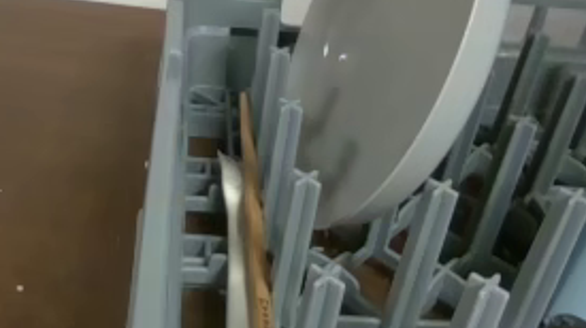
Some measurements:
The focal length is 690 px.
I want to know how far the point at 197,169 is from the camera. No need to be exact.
39 cm

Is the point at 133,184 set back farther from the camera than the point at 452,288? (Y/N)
Y

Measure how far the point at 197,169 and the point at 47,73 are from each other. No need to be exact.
17 cm

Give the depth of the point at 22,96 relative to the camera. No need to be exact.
46 cm

